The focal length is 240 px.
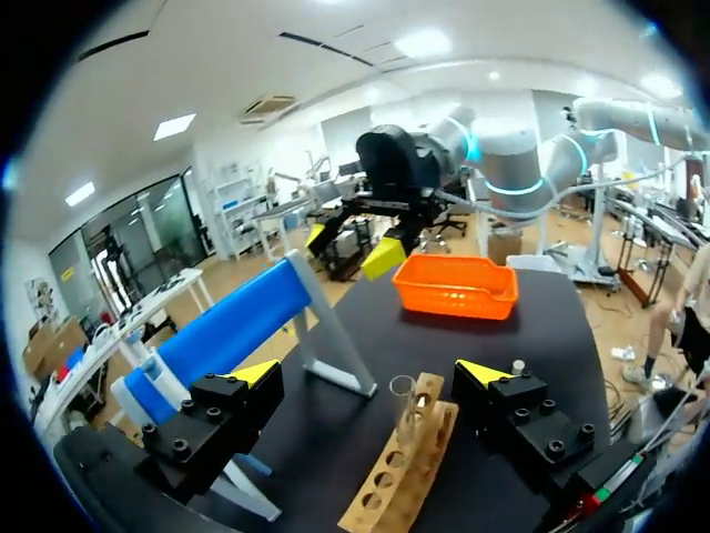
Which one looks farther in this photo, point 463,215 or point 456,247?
point 463,215

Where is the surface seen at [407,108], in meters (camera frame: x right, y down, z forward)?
(0.915, -3.774, 4.205)

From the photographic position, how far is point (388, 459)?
22.1cm

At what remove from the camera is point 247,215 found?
13.671ft

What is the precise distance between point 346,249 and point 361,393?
2426mm

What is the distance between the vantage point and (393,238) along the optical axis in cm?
20.7

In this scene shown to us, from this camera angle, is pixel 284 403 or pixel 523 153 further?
pixel 284 403

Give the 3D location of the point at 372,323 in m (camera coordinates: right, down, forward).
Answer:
(0.014, 0.113, 0.568)

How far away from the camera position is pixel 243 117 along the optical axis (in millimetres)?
3106

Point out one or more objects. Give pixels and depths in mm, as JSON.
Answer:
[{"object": "test tube", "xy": [402, 408], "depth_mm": 182}]

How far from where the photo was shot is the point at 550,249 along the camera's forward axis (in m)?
1.88

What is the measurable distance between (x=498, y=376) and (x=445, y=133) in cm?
31.4

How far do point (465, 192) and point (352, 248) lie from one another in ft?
5.46

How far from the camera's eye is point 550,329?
15.83 inches

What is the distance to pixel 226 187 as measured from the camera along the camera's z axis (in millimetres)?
3761

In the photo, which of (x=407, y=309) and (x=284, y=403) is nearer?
(x=284, y=403)

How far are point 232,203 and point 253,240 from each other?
2.786 ft

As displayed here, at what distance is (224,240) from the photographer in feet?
13.21
